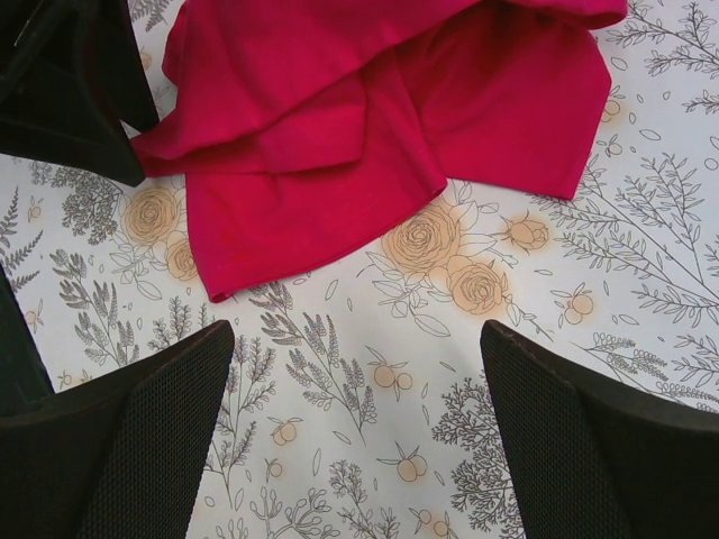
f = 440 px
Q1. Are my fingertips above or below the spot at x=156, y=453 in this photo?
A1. above

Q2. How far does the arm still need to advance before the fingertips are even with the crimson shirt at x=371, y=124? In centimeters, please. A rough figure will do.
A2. 13 cm

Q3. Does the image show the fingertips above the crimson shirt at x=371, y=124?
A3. no

